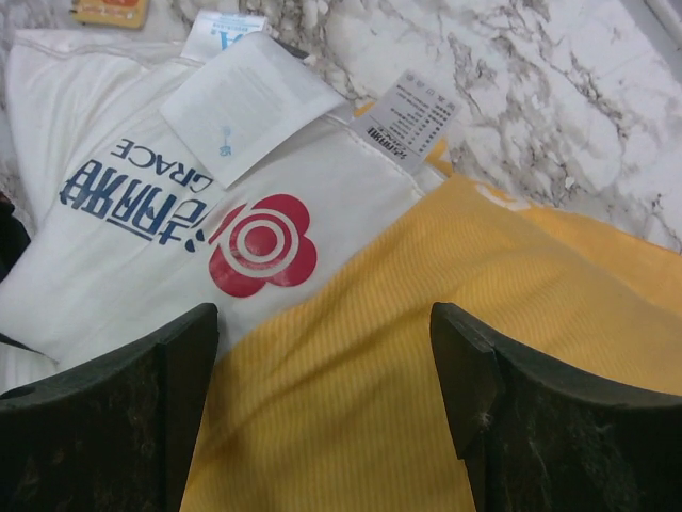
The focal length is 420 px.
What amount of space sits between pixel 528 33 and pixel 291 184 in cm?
38.7

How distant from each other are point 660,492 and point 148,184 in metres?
0.183

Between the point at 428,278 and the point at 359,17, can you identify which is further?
the point at 359,17

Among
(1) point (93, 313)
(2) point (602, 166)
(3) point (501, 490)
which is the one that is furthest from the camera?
(2) point (602, 166)

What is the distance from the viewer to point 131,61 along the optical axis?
8.23 inches

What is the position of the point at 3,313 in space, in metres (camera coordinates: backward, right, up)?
(-0.179, -0.147, -0.024)

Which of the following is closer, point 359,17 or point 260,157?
point 260,157

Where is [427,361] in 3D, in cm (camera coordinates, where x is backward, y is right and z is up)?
(-14.6, 3.0, -3.6)

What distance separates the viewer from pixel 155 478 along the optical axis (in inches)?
3.77

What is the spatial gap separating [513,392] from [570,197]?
379 mm

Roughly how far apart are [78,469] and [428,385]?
0.344 feet

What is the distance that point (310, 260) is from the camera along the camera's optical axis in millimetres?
157

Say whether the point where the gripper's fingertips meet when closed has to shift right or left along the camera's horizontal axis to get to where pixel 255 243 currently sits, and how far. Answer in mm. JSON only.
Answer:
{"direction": "left", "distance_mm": 26}

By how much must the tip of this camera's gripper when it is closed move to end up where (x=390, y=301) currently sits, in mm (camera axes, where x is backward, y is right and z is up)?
(-2, 24, 3)

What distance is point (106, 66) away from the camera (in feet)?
0.685

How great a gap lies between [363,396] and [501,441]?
0.060m

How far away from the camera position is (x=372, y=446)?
13.7 centimetres

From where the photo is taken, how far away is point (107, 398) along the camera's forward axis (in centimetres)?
7.6

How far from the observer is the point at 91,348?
166 millimetres

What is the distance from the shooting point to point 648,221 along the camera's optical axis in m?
0.392

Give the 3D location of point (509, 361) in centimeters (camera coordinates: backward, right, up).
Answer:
(-8.9, 3.6, -2.2)

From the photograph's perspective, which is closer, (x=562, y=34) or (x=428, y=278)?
(x=428, y=278)

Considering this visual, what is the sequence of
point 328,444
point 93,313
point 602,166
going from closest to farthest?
point 328,444 → point 93,313 → point 602,166

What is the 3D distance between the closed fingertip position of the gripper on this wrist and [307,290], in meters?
0.010

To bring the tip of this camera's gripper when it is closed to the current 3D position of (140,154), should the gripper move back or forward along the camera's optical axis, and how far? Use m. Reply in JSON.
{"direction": "forward", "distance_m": 0.031}

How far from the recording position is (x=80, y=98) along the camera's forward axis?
0.668ft

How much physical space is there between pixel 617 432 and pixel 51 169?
23.5 centimetres
